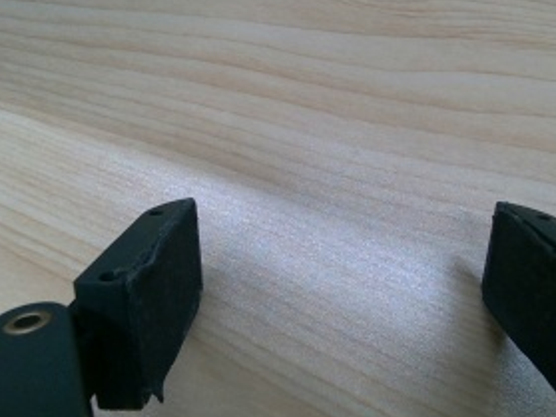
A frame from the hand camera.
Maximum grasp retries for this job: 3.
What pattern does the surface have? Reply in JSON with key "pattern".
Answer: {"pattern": "wood grain"}
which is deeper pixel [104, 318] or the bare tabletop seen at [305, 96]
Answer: bare tabletop seen at [305, 96]
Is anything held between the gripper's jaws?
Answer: No, there is nothing between the jaws.
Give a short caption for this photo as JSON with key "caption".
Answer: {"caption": "Open black gripper jaws over a pale surface"}
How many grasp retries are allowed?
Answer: 3 retries
